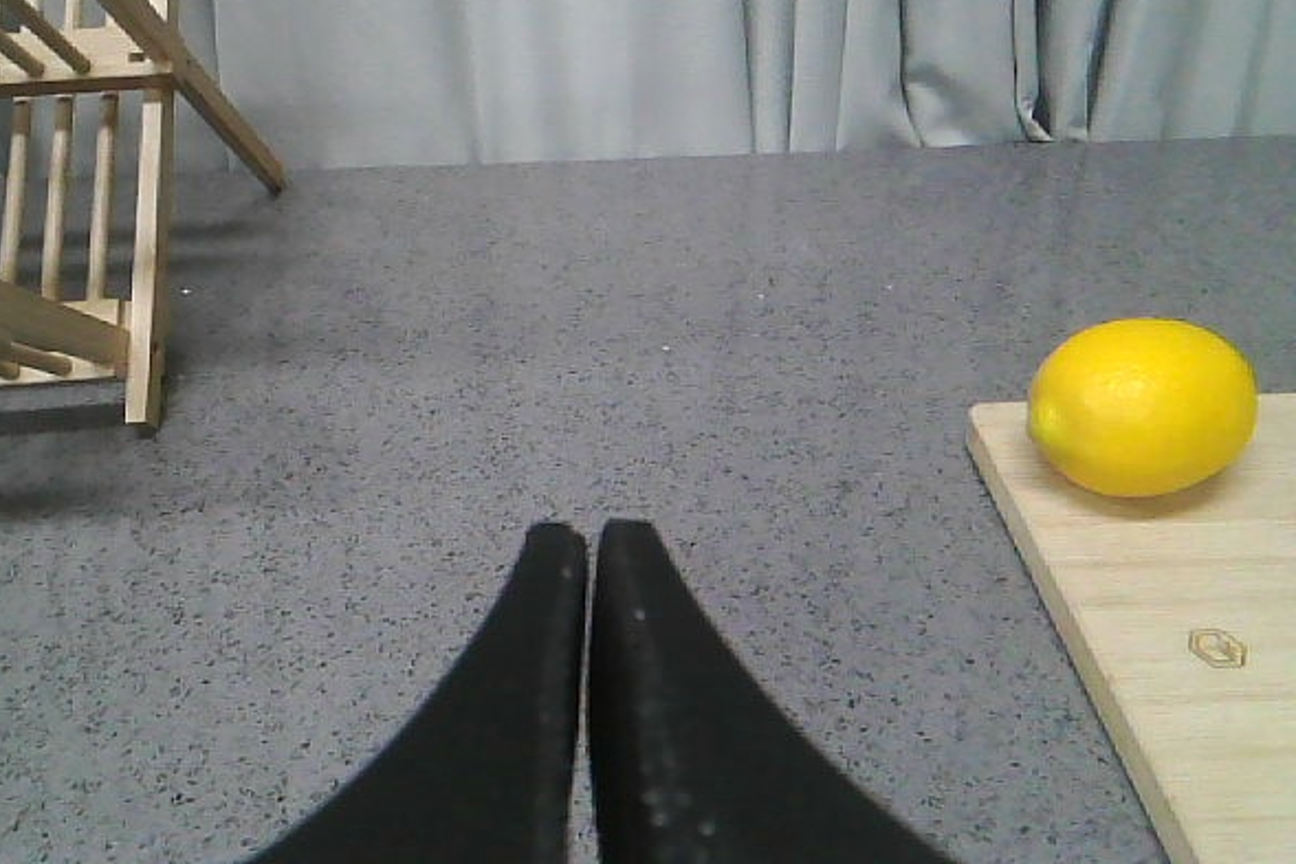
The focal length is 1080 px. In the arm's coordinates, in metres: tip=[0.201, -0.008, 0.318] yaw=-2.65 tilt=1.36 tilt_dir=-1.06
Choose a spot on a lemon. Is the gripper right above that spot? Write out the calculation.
Lemon: pixel (1143, 407)
Spot straight below the gripper: below the image
Offset right in the image ≈ 0.187 m
Offset up in the image ≈ 0.223 m
Image right, in the arm's axes = (cos(yaw), sin(yaw)) = (cos(-2.65), sin(-2.65)) = (-0.882, -0.472)
Image up, in the arm's axes = (-sin(yaw), cos(yaw)) = (0.472, -0.882)
Move = offset right * image right + offset up * image up = 0.187 * (-0.882, -0.472) + 0.223 * (0.472, -0.882) = (-0.060, -0.285) m
Target = tip + move = (0.201, -0.008) + (-0.060, -0.285) = (0.141, -0.293) m
Length of the move = sqrt((-0.060)^2 + (-0.285)^2) = 0.291 m
Lined up (within 0.02 m)? 0.291 >= 0.02, so no
